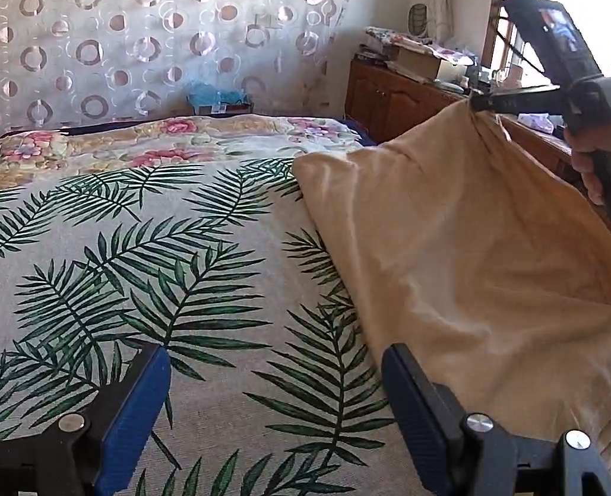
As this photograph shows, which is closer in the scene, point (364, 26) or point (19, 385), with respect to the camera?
point (19, 385)

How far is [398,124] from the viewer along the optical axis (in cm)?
183.4

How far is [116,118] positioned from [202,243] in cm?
184.9

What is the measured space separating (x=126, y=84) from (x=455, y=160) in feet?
6.135

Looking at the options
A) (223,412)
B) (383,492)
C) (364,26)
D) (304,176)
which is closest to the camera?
(383,492)

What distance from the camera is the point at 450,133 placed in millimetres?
317

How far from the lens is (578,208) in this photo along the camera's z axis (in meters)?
0.251

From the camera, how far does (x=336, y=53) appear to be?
2.009 meters

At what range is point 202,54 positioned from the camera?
1725 millimetres

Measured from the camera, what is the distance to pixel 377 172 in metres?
0.329

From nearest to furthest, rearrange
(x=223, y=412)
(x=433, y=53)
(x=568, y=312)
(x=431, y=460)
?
1. (x=431, y=460)
2. (x=223, y=412)
3. (x=568, y=312)
4. (x=433, y=53)

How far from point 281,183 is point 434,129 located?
6.39 inches

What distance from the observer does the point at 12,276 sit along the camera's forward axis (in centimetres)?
20.0

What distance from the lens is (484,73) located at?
5.223 ft

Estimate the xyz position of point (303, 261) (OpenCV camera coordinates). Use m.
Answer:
(-0.001, 0.010, 0.264)

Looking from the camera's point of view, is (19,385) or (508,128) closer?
(19,385)

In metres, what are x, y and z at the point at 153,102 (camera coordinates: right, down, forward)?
(-0.807, -0.798, 1.754)

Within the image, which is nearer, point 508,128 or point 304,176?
point 304,176

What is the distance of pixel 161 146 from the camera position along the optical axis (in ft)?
3.568

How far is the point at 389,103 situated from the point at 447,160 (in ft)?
5.720

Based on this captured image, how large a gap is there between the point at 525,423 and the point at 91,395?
232 mm

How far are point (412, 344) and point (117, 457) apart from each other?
0.175 m

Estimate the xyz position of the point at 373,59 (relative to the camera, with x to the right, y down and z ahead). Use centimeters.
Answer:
(42.2, -111.4, 195.0)
